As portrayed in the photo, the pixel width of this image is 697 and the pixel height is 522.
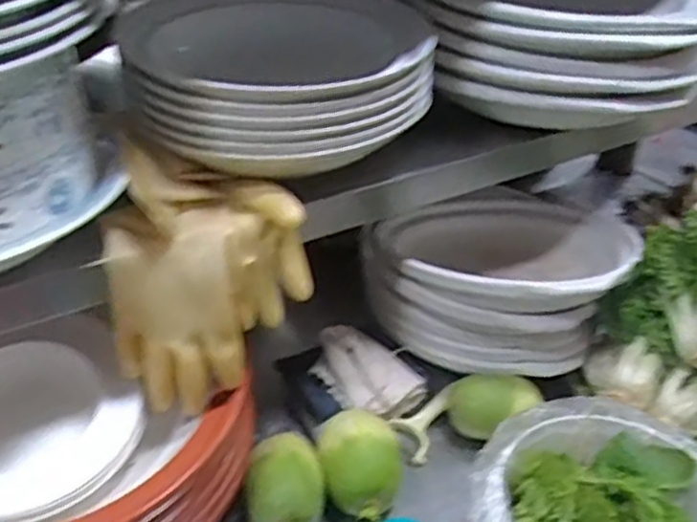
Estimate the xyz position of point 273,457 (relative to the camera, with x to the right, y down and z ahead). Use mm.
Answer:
(-75, 197, 724)

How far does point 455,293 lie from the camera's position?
792 mm

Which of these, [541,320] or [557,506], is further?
[541,320]

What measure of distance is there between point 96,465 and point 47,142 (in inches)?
11.95

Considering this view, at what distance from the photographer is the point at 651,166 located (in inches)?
55.53

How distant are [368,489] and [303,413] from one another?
15.8 cm

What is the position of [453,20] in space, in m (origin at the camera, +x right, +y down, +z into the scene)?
(0.107, -0.245, 0.736)

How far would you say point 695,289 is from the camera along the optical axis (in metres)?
0.817

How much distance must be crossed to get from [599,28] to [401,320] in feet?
1.305

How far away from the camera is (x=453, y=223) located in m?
1.005

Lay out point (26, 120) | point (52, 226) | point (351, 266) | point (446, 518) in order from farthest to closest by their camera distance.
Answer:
point (351, 266), point (446, 518), point (52, 226), point (26, 120)

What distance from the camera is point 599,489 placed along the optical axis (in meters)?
0.615

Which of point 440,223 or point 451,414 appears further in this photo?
point 440,223

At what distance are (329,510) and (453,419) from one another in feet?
0.613

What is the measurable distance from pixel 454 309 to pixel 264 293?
0.805 ft

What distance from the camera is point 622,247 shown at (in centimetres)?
92.6

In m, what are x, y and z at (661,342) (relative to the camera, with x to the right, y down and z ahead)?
(0.362, 0.095, 0.837)

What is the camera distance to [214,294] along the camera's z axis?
0.631 metres

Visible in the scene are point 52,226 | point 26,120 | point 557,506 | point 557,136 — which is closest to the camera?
point 26,120

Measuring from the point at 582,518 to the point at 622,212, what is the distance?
724mm

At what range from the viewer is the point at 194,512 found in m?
0.692

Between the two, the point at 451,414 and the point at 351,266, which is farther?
the point at 351,266

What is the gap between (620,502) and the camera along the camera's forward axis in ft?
1.997
